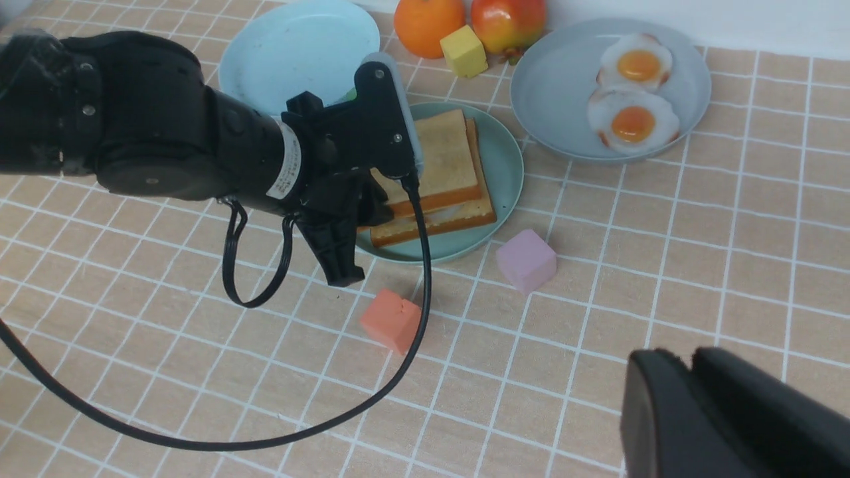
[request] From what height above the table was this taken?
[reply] It's 45.8 centimetres up.
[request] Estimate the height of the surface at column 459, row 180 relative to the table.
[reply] Its height is 4.9 centimetres.
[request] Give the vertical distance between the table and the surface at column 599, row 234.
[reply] It's 0.0 centimetres up.
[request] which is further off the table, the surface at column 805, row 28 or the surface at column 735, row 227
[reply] It's the surface at column 805, row 28.
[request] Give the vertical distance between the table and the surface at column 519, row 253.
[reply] It's 3.4 centimetres up.
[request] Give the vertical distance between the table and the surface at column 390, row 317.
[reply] Its height is 3.5 centimetres.
